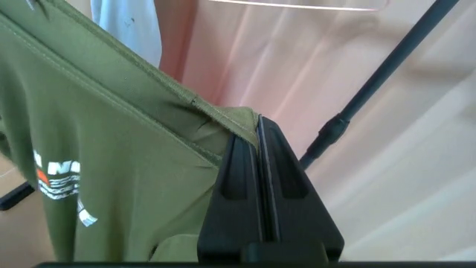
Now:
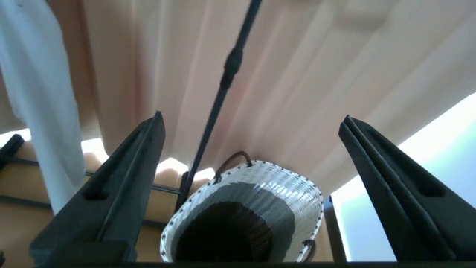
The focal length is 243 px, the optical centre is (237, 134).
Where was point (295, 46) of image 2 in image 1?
[401, 123]
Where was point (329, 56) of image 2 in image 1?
[445, 145]
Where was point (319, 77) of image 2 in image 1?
[423, 166]
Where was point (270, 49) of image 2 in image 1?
[367, 119]
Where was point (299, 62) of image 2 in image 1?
[400, 142]
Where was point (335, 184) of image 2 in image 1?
out of view
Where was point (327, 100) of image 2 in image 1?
[425, 198]
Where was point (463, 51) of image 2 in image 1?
out of view
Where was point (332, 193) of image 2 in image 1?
out of view
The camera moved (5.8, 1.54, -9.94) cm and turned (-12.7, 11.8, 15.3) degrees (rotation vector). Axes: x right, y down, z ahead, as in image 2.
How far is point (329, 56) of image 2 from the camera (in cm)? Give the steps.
Same point in image 1: (445, 145)
Lens distortion: small
Corrected for the turn = (445, 145) rotated by (12.7, -11.8, -15.3) degrees = (366, 49)
Disparity in x = 366 - 329 = 37 px
Pixels from centre = 366 - 237 = 129 px
Depth = (focal length · move right - pixels from centre · move ahead) / disparity = (243 · 5.8 - 129 · (-9.94)) / 37 = (1409.4 - (-1282.26)) / 37 = 2691.66 / 37 = 72.7 cm
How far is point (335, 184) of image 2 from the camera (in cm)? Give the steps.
Same point in image 1: out of view, so can't triangulate
Depth ≈ 130.4 cm
